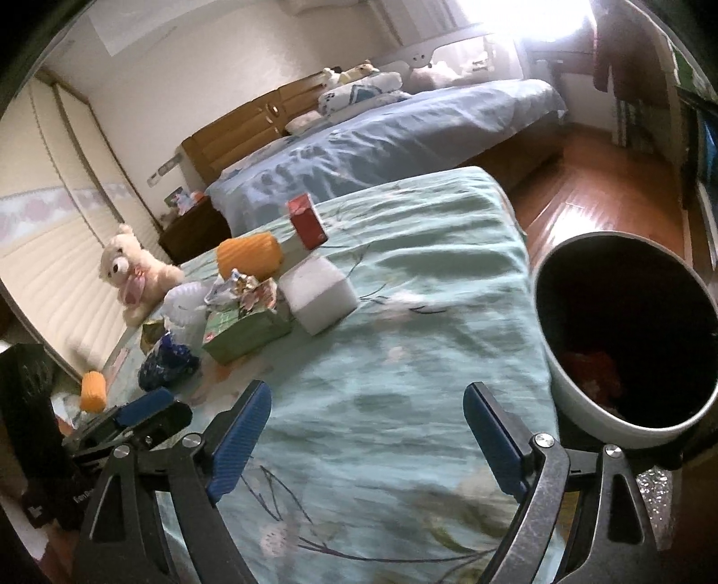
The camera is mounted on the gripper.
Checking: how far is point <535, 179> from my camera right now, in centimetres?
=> 113.8 centimetres
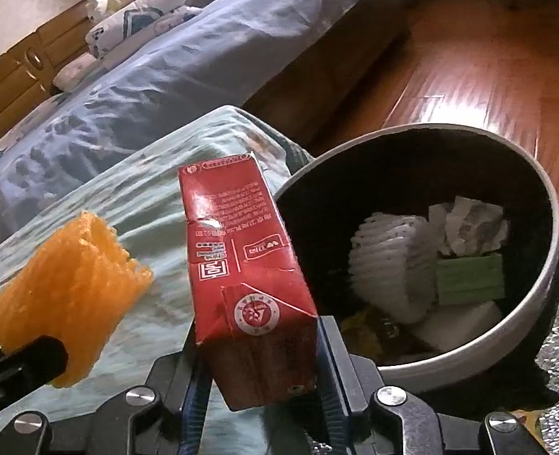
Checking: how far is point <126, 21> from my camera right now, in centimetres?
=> 158.2 centimetres
